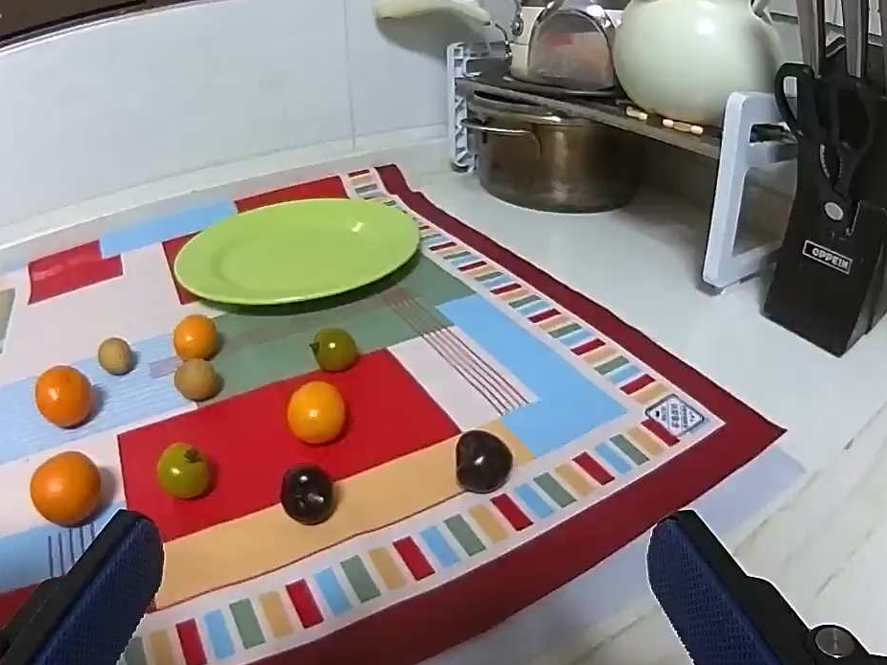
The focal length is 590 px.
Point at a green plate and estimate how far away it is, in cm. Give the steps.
Position in the image: (314, 247)
Edge pixels: (173, 269), (417, 234)
Apparent span = √((417 − 173)² + (269 − 234)²) = 246 px
True span ≈ 22.0 cm
Distance = focal length × true span ÷ apparent span = 590 × 22.0 ÷ 246 = 52.8 cm
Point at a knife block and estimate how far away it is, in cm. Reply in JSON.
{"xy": [836, 282], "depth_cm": 35.1}
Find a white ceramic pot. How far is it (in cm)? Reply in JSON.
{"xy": [697, 35], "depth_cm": 37.2}
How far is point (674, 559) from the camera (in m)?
0.094
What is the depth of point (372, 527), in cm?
27.2
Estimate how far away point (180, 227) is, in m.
0.598
